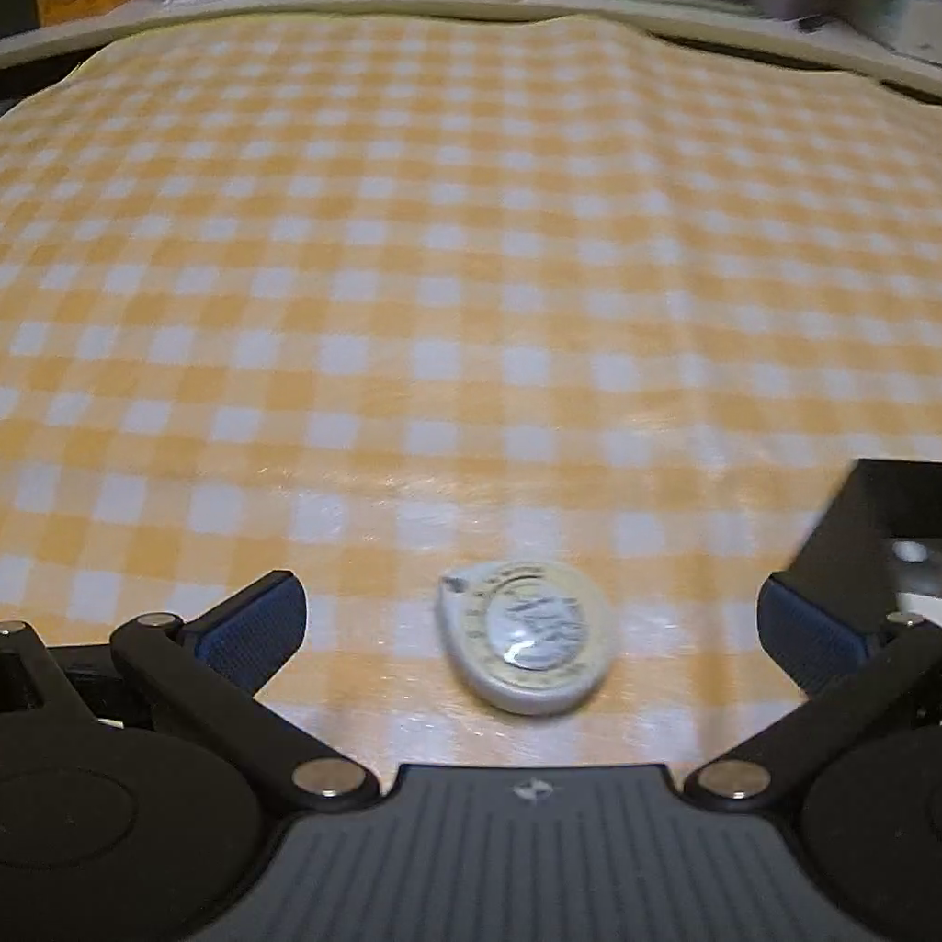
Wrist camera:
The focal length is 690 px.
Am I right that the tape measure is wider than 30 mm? Yes
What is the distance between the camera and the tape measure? 206 mm
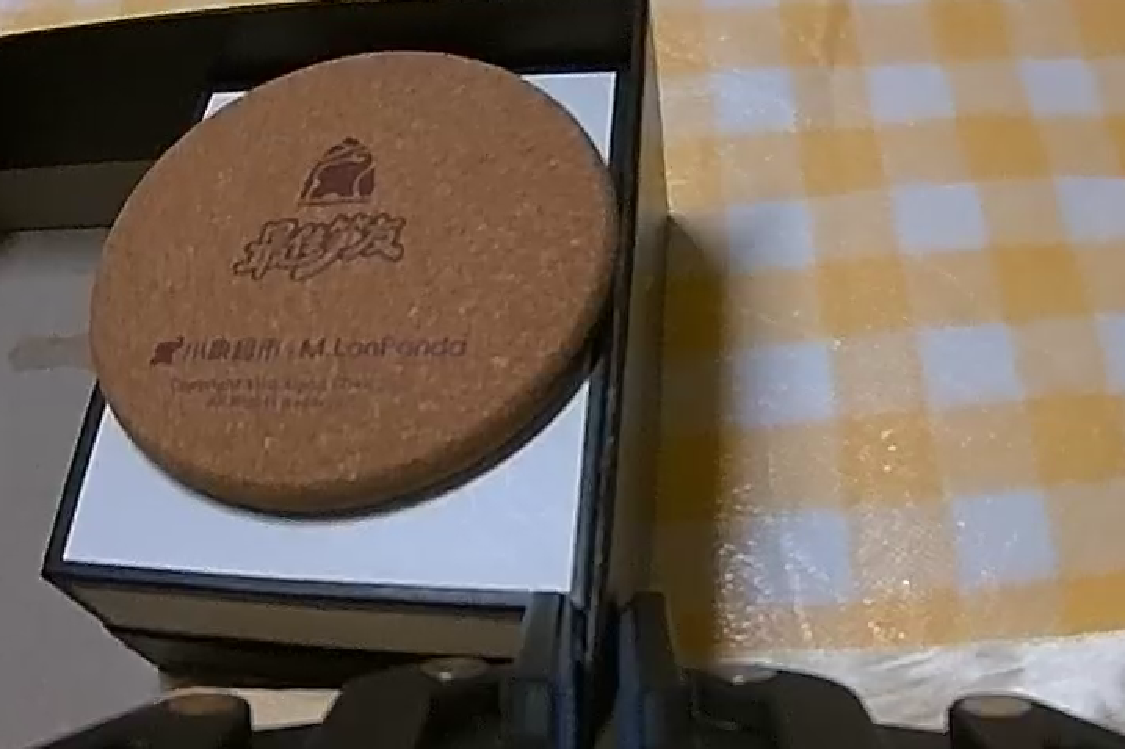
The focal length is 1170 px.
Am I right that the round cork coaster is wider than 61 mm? Yes
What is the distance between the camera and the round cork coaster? 195 mm
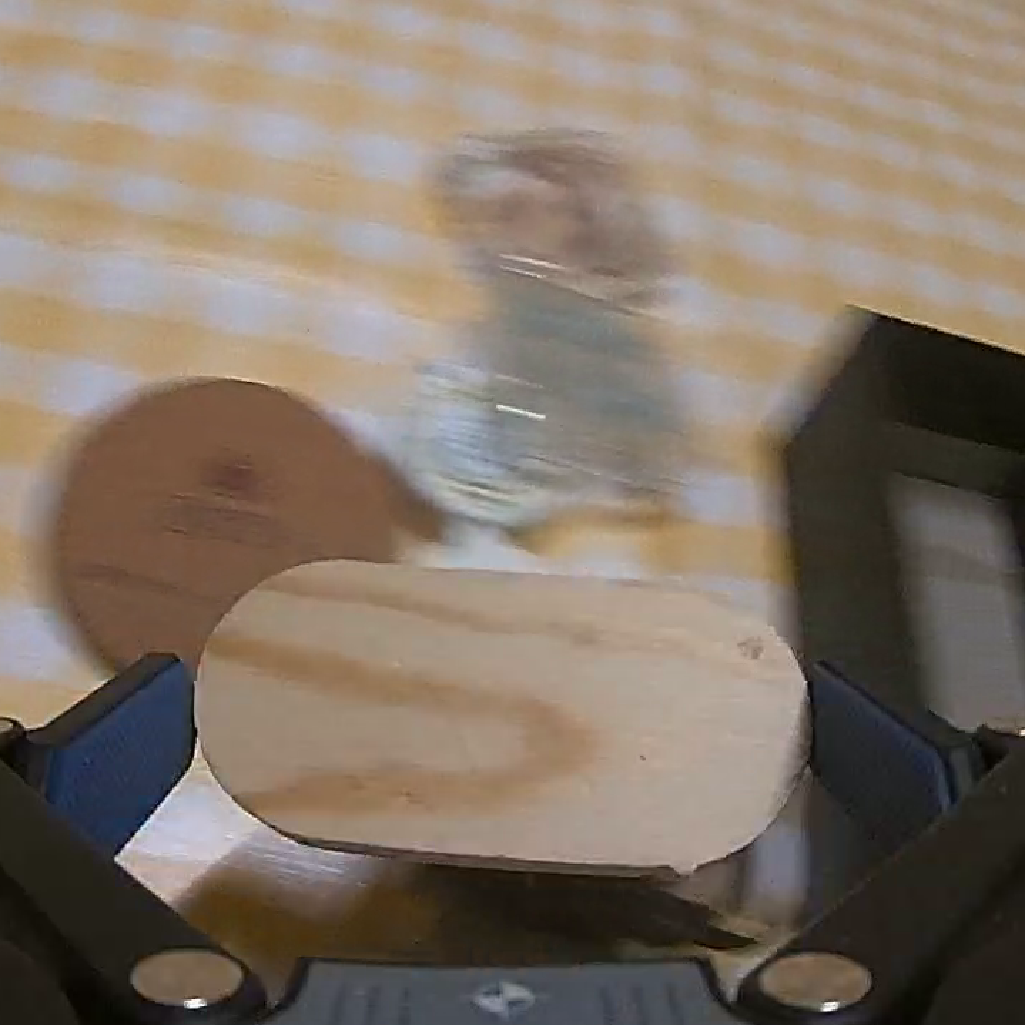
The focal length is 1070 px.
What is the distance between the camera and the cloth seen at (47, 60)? 354 mm
